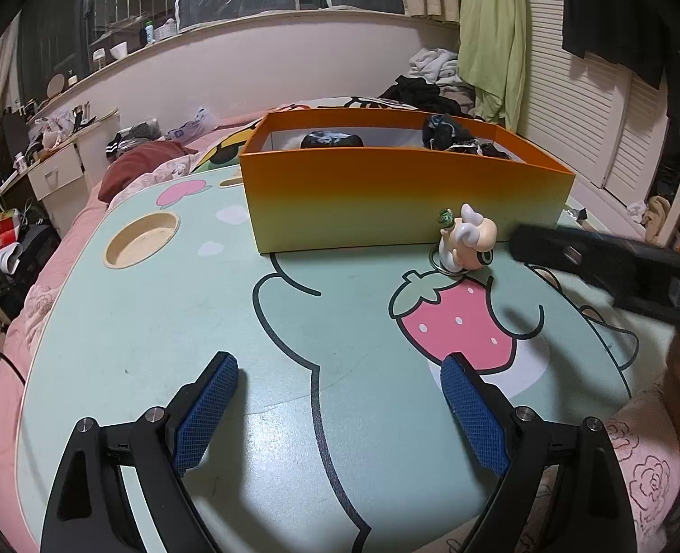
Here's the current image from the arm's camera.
depth at the mint tabletop seen at (159, 321) (millimetres) = 136
the small figurine seen at (468, 240) observed depth (millimetres) = 138
estimated 3D distance, the mint tabletop seen at (159, 321) to the orange box seen at (407, 199) (millimetres) = 163
